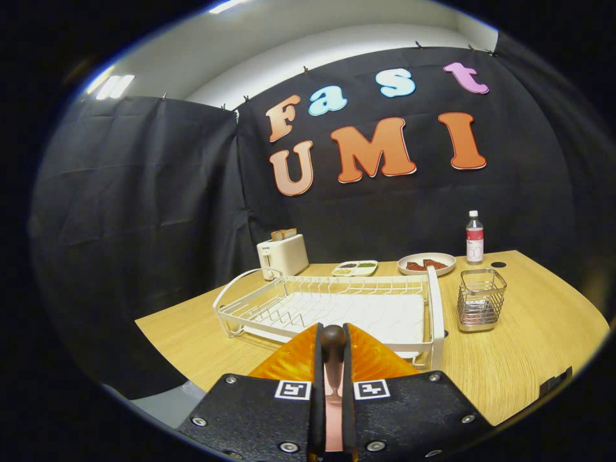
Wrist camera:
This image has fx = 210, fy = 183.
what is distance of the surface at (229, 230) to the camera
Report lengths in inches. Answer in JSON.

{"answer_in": 44.4}

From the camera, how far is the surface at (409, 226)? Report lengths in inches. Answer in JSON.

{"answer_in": 29.9}

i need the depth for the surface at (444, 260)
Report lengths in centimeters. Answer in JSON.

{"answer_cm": 57.8}

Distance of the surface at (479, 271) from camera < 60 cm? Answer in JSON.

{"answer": true}

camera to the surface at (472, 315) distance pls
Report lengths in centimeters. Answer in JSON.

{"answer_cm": 22.3}

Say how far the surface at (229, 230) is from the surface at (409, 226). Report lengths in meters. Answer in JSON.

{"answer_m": 0.919}

